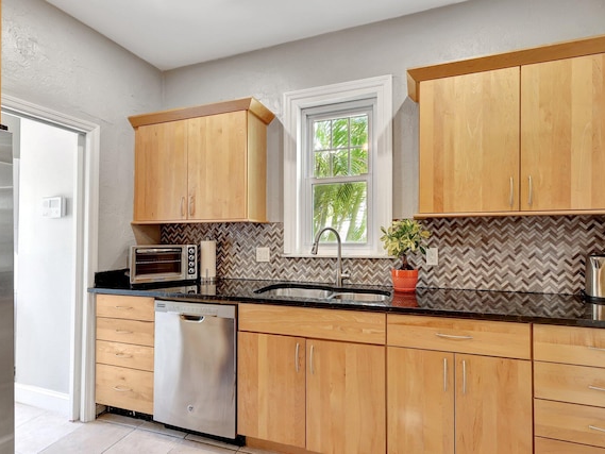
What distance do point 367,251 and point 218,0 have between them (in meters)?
1.97

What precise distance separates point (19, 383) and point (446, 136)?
3642 mm

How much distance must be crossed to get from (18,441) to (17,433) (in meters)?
0.12

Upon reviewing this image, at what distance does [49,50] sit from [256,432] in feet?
9.03

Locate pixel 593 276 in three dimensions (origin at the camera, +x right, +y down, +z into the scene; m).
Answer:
(1.57, 0.27, 1.91)

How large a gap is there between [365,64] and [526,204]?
1478mm

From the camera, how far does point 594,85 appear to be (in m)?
1.79

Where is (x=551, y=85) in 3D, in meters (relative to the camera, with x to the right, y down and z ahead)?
(1.31, -0.75, 1.86)

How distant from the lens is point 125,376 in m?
2.45

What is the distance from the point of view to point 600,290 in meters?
1.89

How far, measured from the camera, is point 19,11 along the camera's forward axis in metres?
2.14

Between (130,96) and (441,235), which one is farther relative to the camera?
(130,96)

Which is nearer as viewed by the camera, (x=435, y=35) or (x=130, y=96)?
(x=435, y=35)

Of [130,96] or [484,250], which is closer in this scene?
[484,250]

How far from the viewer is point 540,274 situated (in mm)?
2164

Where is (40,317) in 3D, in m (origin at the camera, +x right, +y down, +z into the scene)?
(-2.04, 0.70, 2.77)

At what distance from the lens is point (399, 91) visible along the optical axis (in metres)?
2.49

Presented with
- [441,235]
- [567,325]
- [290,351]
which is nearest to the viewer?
[567,325]

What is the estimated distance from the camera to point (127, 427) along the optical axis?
2.43 m

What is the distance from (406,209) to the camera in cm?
248

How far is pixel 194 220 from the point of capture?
8.90 feet

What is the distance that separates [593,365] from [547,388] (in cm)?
21

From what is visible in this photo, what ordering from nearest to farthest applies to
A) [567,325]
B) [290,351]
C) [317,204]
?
[567,325], [290,351], [317,204]
